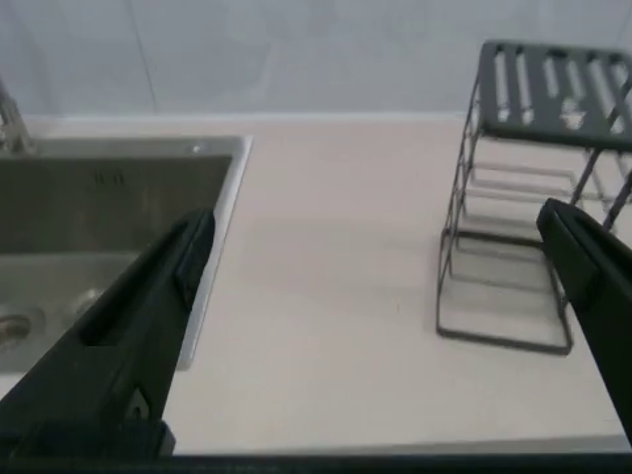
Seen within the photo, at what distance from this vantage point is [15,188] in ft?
2.288

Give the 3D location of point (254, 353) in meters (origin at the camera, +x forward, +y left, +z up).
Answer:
(0.359, 0.050, -0.097)

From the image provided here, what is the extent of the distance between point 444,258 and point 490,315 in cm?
8.5

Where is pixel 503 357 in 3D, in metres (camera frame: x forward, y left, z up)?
(0.343, -0.157, -0.101)

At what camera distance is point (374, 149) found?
65.9 cm

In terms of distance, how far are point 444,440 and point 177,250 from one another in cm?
26.2

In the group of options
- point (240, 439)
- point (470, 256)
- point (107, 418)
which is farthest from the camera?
point (470, 256)

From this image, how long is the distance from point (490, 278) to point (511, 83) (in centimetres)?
20.3

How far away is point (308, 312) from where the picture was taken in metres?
0.393

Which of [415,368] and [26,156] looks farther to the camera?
[26,156]

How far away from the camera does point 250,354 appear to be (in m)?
0.358

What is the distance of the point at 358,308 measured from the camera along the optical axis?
39.5cm

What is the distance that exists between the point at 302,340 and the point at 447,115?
0.575m

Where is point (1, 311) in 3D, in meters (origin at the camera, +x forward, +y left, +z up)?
(0.663, 0.461, -0.110)

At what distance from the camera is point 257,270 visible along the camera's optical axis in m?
0.444

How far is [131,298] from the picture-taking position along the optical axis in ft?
0.304

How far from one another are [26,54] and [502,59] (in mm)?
747

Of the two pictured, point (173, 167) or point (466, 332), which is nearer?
point (466, 332)

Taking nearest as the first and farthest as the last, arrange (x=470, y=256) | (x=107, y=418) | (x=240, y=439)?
(x=107, y=418)
(x=240, y=439)
(x=470, y=256)

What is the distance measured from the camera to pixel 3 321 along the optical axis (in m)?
0.651

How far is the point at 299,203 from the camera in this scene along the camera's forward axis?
54.6 centimetres

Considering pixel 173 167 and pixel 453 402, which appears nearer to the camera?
pixel 453 402

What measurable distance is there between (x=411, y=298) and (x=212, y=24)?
553 millimetres
